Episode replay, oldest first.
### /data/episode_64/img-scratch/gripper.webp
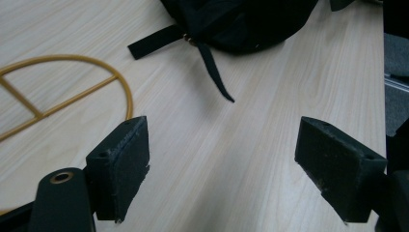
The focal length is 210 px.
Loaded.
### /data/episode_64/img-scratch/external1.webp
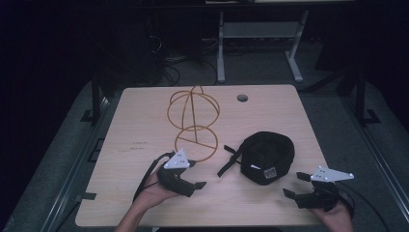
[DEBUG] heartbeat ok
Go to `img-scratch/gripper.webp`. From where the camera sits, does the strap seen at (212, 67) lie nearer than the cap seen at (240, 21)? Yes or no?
yes
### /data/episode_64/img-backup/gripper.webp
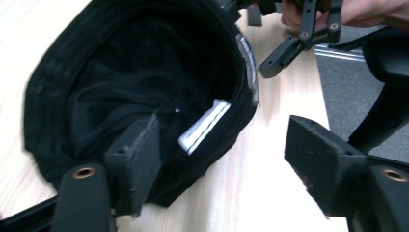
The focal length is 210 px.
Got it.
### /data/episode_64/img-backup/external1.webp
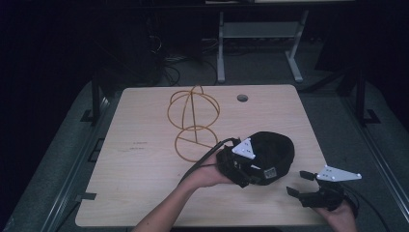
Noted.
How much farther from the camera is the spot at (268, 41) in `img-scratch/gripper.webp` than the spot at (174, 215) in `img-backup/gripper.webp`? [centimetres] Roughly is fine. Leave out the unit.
6
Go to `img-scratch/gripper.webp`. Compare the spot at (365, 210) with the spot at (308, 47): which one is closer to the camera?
spot at (365, 210)
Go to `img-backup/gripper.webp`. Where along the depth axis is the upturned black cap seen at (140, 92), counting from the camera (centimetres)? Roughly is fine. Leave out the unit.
21
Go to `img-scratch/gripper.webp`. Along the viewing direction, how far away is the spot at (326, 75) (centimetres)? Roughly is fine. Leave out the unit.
23
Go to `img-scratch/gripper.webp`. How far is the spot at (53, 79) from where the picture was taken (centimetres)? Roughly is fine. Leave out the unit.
21
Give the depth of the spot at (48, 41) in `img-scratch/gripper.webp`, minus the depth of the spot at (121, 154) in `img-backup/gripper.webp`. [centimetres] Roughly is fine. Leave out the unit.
17
